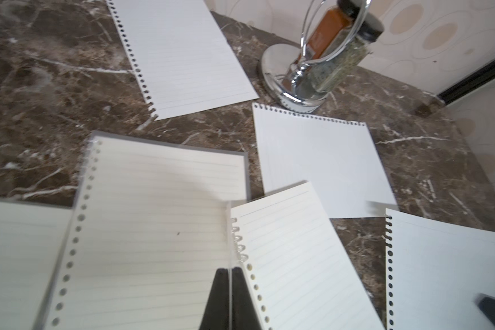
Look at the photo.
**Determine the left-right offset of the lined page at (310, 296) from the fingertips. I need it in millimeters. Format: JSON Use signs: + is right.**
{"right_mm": 95}

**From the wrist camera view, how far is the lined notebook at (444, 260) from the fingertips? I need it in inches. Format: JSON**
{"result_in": 16.6}

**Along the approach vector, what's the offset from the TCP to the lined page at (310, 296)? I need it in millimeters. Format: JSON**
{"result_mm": 72}

